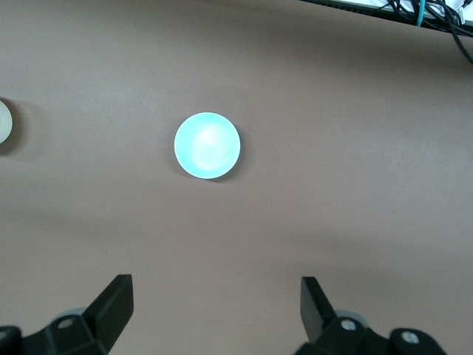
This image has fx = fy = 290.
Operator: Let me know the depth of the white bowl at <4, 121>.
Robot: 538 mm
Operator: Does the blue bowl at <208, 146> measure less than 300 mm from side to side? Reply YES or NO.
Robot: YES
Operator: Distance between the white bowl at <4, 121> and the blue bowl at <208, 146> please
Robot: 388 mm
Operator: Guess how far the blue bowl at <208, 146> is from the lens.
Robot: 558 mm
